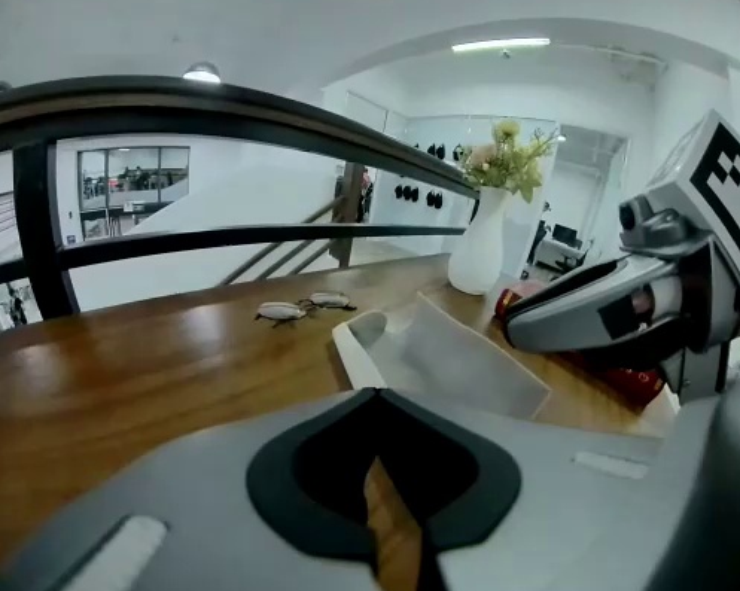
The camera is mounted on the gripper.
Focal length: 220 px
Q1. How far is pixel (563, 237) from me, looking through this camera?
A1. About 380.8 cm

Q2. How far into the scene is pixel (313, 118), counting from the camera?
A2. About 31.9 cm

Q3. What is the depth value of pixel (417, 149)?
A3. About 52.4 cm

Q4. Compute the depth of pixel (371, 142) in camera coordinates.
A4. About 41.8 cm

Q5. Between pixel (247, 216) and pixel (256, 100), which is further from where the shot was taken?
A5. Pixel (247, 216)

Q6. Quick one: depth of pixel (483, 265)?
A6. About 38.2 cm

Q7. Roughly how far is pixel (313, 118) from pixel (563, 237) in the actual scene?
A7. About 556.4 cm

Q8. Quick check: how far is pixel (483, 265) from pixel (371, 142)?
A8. About 34.3 cm

